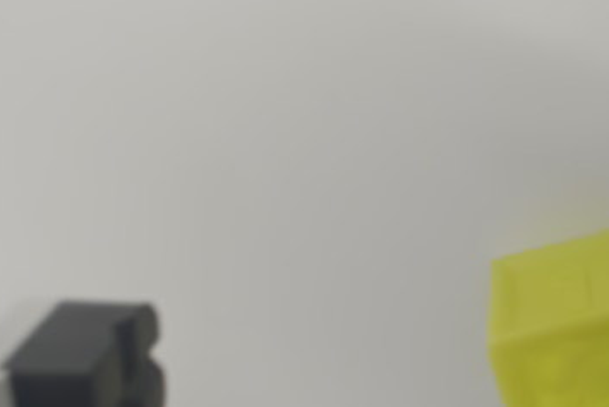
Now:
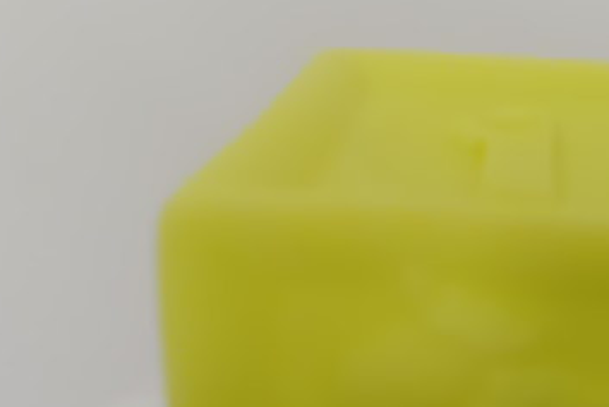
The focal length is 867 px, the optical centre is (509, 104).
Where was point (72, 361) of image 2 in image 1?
out of view
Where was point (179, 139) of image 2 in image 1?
out of view
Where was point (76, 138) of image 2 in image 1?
out of view
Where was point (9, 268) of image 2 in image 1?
out of view
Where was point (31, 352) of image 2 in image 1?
out of view
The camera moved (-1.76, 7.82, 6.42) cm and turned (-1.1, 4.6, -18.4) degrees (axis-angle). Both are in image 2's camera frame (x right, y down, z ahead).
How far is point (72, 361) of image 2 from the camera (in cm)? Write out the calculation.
In image 1: out of view, so can't triangulate
Depth by eye: about 25.4 cm
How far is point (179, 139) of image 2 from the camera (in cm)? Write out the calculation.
In image 1: out of view, so can't triangulate
Depth by eye: about 23.6 cm
